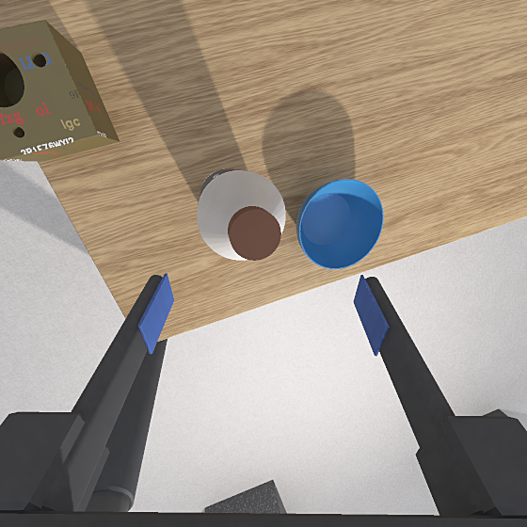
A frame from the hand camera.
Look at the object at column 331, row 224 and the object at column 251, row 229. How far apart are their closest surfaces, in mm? 43 mm
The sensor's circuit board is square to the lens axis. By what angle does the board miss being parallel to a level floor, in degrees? 24 deg
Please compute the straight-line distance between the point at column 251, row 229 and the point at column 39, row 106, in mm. 200 mm
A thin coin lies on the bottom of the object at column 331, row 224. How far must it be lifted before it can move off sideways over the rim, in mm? 42 mm
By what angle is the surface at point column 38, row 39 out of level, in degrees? 0 deg
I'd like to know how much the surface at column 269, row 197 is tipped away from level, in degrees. 59 deg
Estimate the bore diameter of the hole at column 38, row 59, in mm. 9 mm
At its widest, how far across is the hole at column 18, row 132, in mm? 8 mm
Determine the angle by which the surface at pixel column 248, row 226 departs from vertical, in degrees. 90 deg
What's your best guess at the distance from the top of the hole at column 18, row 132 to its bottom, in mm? 11 mm
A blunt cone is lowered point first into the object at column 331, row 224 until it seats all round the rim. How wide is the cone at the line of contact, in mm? 104 mm
